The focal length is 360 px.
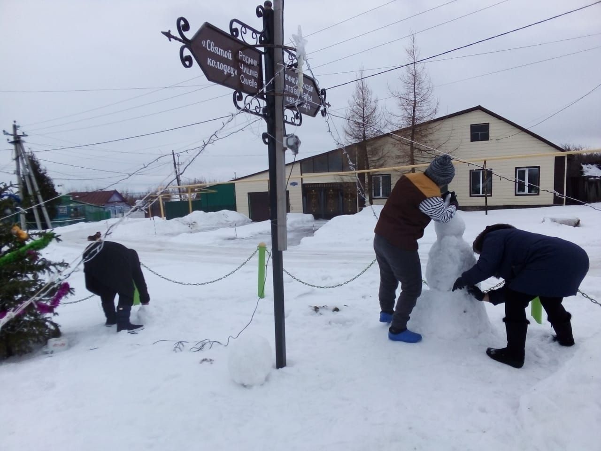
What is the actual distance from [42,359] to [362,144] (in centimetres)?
1844

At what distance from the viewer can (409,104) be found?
19.4 meters

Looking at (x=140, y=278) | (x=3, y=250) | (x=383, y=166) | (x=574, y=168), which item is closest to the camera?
(x=3, y=250)

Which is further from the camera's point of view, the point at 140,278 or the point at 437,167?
the point at 140,278

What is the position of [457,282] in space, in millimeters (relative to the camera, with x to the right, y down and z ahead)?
(1466, 534, 3400)

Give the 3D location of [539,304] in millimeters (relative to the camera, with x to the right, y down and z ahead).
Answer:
(2452, 812, 3730)

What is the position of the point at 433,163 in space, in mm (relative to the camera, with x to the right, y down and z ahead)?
(1285, -598, 3520)

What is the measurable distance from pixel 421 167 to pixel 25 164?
58.2 feet

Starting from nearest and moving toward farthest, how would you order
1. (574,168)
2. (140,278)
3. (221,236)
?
1. (140,278)
2. (221,236)
3. (574,168)

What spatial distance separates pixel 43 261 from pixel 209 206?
2446cm

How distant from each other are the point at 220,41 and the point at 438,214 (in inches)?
93.4

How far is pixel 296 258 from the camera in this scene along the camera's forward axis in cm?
1050

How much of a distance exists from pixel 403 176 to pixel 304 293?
275 centimetres

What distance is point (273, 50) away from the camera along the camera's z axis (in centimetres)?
311

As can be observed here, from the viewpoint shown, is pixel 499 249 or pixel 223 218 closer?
pixel 499 249

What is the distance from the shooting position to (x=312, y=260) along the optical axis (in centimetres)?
1008

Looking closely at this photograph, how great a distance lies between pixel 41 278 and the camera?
4488 mm

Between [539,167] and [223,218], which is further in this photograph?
[223,218]

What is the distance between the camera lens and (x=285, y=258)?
1055 centimetres

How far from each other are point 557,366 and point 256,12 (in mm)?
3926

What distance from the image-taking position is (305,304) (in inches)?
200

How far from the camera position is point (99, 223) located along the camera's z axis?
90.5 feet

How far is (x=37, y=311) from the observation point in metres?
4.17
